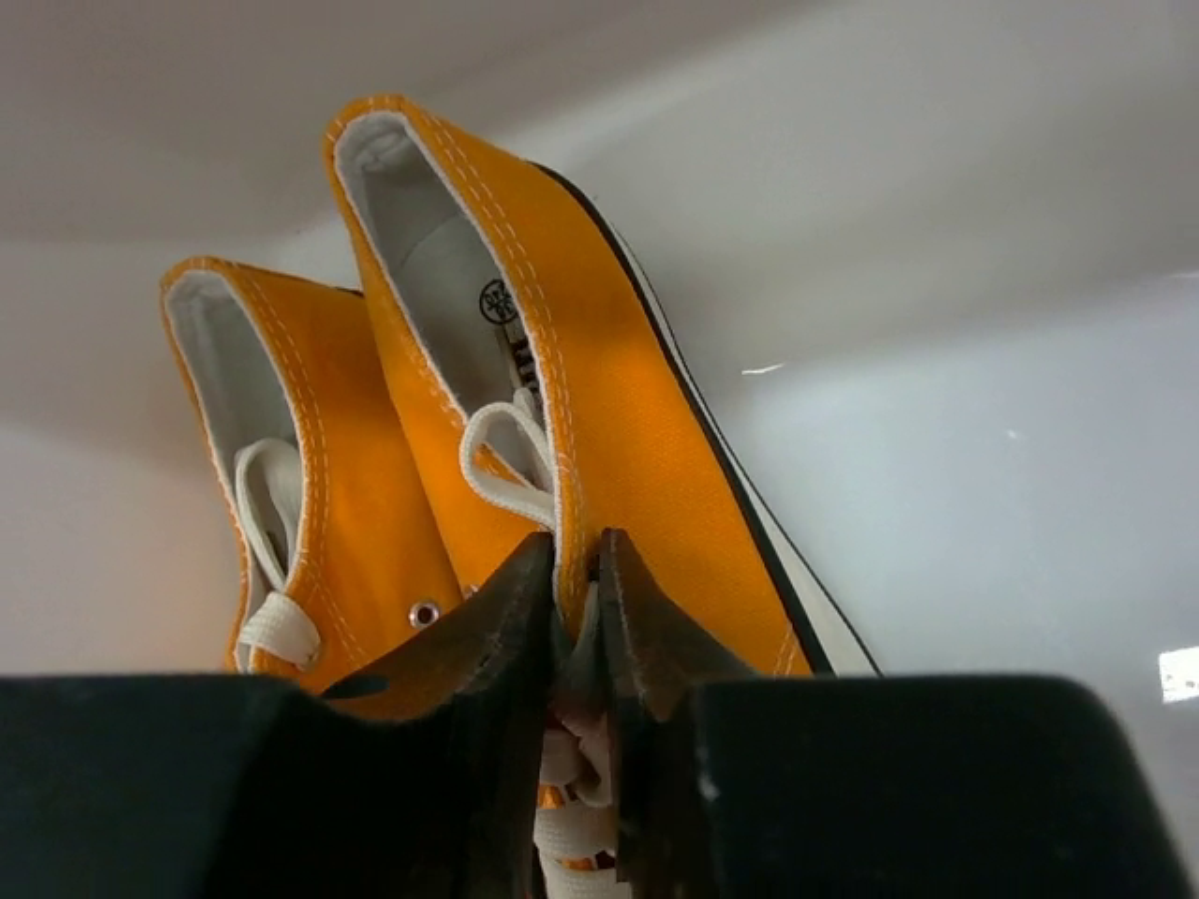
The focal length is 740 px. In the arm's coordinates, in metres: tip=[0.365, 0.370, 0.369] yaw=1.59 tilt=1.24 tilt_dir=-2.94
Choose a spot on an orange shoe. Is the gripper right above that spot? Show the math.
Orange shoe: at (459, 291)
Spot straight below the gripper: (577, 550)
Offset right in the image ≈ -0.013 m
Offset up in the image ≈ 0.049 m
Image right, in the arm's axes = (cos(yaw), sin(yaw)) = (cos(1.59), sin(1.59)) = (-0.019, 1.000)
Image up, in the arm's axes = (-sin(yaw), cos(yaw)) = (-1.000, -0.019)
Move = offset right × image right + offset up × image up = -0.013 × (-0.019, 1.000) + 0.049 × (-1.000, -0.019) = (-0.049, -0.014) m
New position = tip + move = (0.365, 0.370) + (-0.049, -0.014) = (0.316, 0.356) m
Distance to move = √((-0.049)² + (-0.014)²) = 0.051 m
Lined up (within 0.02 m)? 0.051 ≥ 0.02, so no
